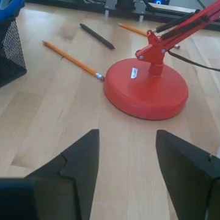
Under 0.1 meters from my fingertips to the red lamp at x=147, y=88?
no
